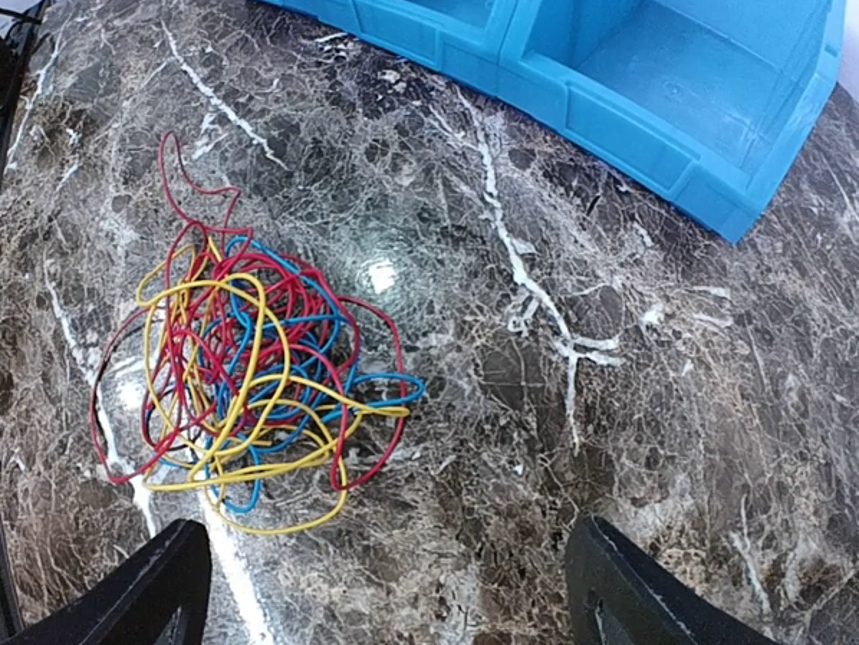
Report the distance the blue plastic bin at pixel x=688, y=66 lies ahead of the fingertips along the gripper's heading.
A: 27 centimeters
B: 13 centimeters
A
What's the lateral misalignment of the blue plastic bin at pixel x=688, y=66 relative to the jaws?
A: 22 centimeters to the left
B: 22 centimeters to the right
B
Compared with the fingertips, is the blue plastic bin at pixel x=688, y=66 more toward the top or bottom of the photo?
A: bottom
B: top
B
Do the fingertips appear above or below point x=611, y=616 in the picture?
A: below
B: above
B
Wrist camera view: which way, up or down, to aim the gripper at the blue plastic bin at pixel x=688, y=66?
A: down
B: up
B
